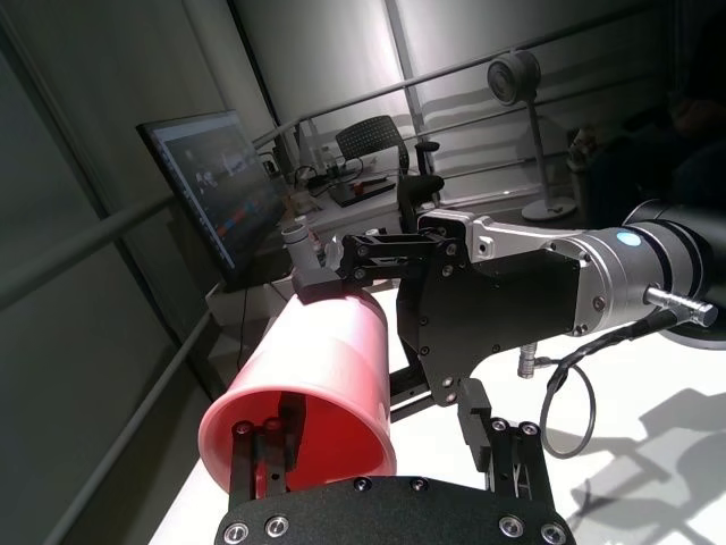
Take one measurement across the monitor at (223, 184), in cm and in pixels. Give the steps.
True size: about 35.7 cm
Edge pixels: (184, 118), (259, 245)
Size in the image = sqrt((259 - 184)^2 + (245 - 118)^2) = 147 px
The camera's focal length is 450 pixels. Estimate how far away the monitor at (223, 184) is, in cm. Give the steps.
Distance from the camera = focal length * true size / size in the image = 450 * 35.7 / 147 = 109.3 cm
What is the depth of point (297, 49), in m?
3.195
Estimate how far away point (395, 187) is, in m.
1.639
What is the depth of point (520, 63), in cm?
239.3
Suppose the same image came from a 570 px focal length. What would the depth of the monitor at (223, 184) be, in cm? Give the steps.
Distance from the camera = focal length * true size / size in the image = 570 * 35.7 / 147 = 138.4 cm
